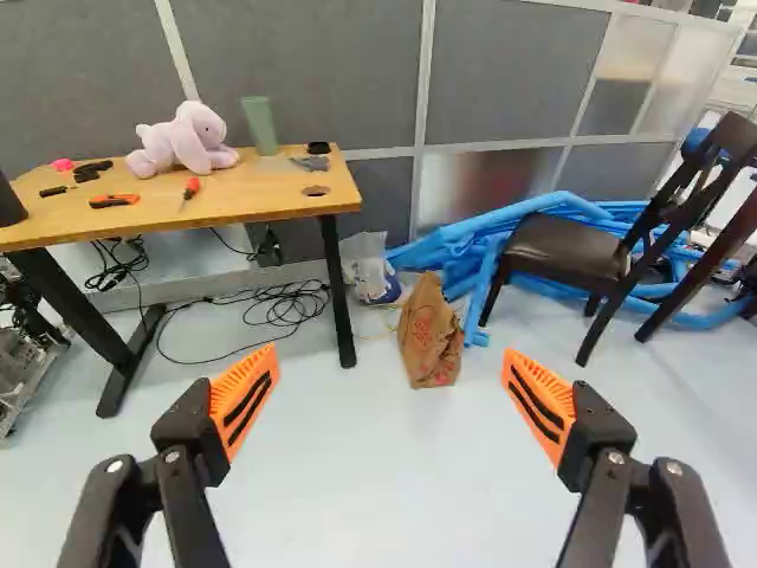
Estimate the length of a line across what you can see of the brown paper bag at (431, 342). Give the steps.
Actual span ≈ 40.3 cm
Edge pixels: (415, 287), (444, 384)
Span in pixels = √((444 - 415)² + (384 - 287)²) = 101 px
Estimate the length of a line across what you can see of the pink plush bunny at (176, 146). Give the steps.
Actual span ≈ 29.0 cm
Edge pixels: (129, 166), (225, 127)
Span in pixels = √((225 - 129)² + (166 - 127)²) = 104 px
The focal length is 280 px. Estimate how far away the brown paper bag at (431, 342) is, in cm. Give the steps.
Depth = focal length · actual span / span in pixels = 280 · 40.3 / 101 = 111.7 cm
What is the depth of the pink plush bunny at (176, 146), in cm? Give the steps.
Depth = focal length · actual span / span in pixels = 280 · 29.0 / 104 = 78.1 cm
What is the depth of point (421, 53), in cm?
105.4
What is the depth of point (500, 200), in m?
1.601
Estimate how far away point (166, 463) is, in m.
0.101
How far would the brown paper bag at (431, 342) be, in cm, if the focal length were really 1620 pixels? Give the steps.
Depth = focal length · actual span / span in pixels = 1620 · 40.3 / 101 = 646.4 cm
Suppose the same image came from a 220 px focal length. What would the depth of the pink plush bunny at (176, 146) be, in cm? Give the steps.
Depth = focal length · actual span / span in pixels = 220 · 29.0 / 104 = 61.3 cm
